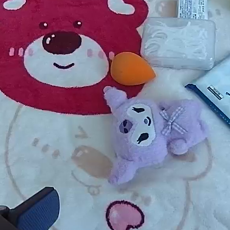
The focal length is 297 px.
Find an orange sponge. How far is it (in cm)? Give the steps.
Position in the image: (130, 69)
Edge pixels: (109, 69), (153, 69)
Size in pixels = 153 - 109 = 44 px
True size ≈ 5.1 cm
Distance = focal length × true size / size in pixels = 297 × 5.1 / 44 = 34.4 cm
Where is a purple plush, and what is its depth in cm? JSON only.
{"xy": [151, 135], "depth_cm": 29.7}
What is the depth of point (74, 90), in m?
0.35
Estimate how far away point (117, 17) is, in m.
0.39
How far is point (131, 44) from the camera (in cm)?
37.5
